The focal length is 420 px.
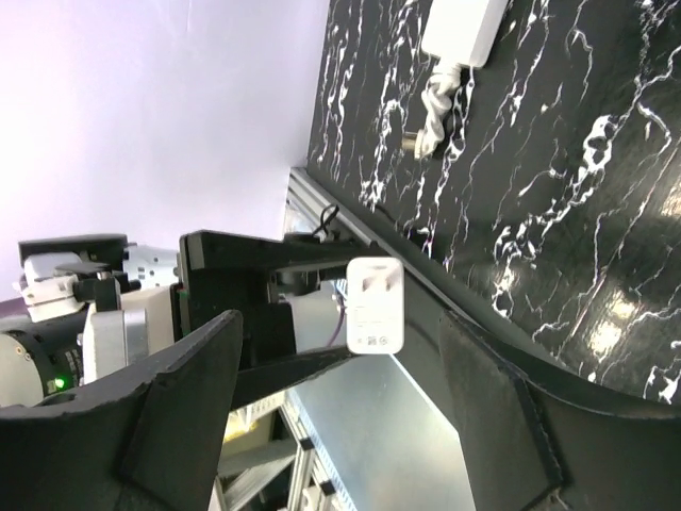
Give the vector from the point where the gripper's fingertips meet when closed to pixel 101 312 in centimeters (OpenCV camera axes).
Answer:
(-10.9, 0.4, 3.8)

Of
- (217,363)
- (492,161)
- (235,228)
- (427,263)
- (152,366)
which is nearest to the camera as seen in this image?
(152,366)

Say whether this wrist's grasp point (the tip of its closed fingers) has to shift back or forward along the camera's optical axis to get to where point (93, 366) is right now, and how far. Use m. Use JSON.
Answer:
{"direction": "forward", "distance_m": 0.033}

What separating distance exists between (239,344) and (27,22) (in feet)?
2.284

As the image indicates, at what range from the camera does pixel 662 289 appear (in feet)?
0.971

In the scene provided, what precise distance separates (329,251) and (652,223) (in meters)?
0.235

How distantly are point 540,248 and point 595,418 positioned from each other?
0.356m

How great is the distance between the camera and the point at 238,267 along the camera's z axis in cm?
25.0

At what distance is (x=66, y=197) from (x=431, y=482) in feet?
2.410

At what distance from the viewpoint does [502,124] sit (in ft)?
1.333

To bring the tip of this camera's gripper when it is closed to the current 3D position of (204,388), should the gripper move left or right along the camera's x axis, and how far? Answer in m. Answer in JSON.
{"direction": "left", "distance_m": 0.035}

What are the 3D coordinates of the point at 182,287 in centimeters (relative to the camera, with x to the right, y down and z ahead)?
(-9.4, 1.6, 24.2)

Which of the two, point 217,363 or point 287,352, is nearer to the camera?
point 217,363

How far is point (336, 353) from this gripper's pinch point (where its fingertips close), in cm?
12.3

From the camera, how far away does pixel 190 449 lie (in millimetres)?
100

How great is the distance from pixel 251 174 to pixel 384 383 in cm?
48.8

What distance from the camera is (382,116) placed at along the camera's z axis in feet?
1.905

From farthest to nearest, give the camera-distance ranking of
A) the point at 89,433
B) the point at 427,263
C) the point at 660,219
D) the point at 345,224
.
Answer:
the point at 345,224 > the point at 427,263 > the point at 660,219 > the point at 89,433

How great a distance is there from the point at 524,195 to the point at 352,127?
33.8 cm

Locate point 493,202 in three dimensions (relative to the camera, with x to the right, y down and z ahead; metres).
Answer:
(0.151, -0.058, 0.424)

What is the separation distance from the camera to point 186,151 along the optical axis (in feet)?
2.504

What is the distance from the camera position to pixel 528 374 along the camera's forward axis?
0.278 feet

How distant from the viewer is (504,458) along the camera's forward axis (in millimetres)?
90

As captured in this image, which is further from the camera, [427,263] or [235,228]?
[235,228]

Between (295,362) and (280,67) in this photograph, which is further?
(280,67)

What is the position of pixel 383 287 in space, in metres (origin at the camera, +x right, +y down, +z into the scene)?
(0.022, 0.016, 0.238)

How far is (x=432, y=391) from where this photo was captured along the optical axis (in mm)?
524
